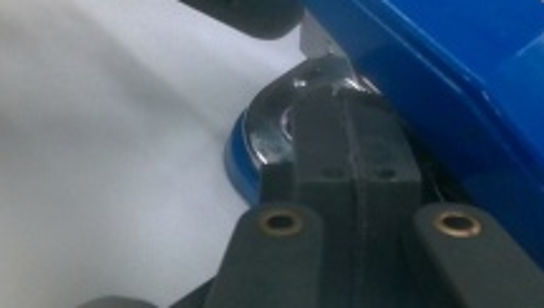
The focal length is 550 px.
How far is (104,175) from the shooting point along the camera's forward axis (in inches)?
5.20

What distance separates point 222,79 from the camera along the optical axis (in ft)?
0.482

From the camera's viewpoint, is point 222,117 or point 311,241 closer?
point 311,241

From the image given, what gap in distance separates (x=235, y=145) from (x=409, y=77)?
55mm

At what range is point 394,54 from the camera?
84 millimetres

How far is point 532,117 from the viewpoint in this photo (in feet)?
0.247

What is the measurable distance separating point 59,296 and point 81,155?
34 mm

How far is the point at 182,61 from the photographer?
0.493ft

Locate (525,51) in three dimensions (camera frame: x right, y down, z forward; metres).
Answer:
(0.037, -0.015, 0.078)

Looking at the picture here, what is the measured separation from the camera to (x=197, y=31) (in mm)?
156

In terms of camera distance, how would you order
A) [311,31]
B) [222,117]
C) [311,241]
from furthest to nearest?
1. [222,117]
2. [311,31]
3. [311,241]

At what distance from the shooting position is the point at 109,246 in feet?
0.404

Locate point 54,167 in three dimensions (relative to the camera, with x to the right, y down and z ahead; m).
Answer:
(-0.052, 0.003, 0.133)

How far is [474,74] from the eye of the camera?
0.076 metres

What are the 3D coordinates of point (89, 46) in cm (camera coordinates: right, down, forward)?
(-5.1, -3.0, 15.3)

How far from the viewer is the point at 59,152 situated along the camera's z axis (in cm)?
13.6

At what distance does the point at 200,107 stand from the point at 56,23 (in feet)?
0.174

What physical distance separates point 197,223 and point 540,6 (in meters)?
0.082

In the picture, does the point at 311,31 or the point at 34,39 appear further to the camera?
the point at 34,39

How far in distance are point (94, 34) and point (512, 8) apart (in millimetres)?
116

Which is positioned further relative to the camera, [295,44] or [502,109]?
[295,44]

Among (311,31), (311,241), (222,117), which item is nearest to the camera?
(311,241)

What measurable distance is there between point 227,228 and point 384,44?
0.059 m
